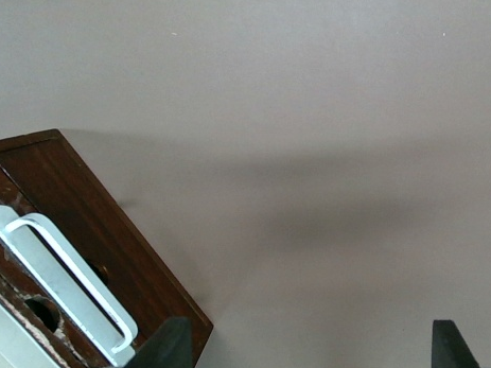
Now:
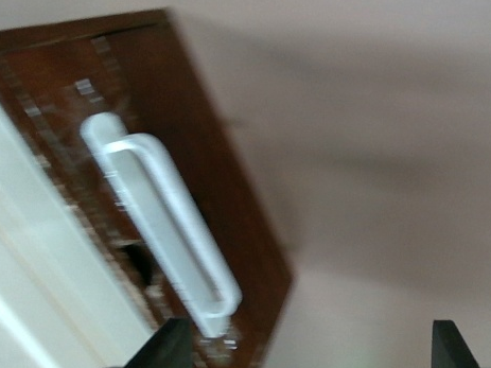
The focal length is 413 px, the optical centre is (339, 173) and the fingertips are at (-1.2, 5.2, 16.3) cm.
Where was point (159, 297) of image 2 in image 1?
[62, 337]
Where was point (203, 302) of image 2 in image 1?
[105, 339]
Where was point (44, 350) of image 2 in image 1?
out of view
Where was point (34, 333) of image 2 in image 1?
out of view
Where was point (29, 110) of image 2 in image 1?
out of view
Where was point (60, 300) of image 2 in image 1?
out of view
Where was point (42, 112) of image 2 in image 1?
out of view
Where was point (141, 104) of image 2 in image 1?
[34, 198]
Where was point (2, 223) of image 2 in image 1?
out of view
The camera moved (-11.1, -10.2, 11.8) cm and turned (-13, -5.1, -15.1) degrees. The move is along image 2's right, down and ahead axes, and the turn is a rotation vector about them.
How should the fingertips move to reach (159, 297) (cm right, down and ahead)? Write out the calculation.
Match in image 1: (62, 337)
Lens distortion: small
With the camera's turn undone = (62, 337) rotated by (13, 5.1, 15.1) degrees = (104, 167)
Parallax in y = 167 - 297 = -130 px
Pixels from centre = 167 - 173 = -6 px
Depth = (focal length * move down - pixels from centre * move ahead) / parallax = (413 * (-10.2) - (-6) * 11.8) / (-130) = (-4212.6 - (-70.8)) / (-130) = -4141.8 / (-130) = 31.9 cm
Right of the camera ~ -13.9 cm
Down from the camera ~ 9.7 cm
Offset = (right, down, depth) - fingertips = (-13.9, 9.7, 31.9) - (-1.2, 5.2, 16.3) = (-12.7, 4.5, 15.6) cm
Between the fingers? no
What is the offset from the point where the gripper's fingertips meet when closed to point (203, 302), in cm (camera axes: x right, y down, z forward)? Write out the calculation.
Match in image 1: (105, 339)
Lens distortion: small
With the camera's turn undone = (105, 339) rotated by (13, 5.1, 15.1) degrees = (140, 179)
Parallax in y = 179 - 302 = -123 px
Pixels from centre = 179 - 173 = 6 px
Depth = (focal length * move down - pixels from centre * move ahead) / parallax = (413 * (-10.2) - 6 * 11.8) / (-123) = (-4212.6 - 70.8) / (-123) = -4283.4 / (-123) = 34.8 cm
Right of the camera ~ -11.6 cm
Down from the camera ~ 11.0 cm
Offset = (right, down, depth) - fingertips = (-11.6, 11.0, 34.8) - (-1.2, 5.2, 16.3) = (-10.4, 5.8, 18.5) cm
Between the fingers? no
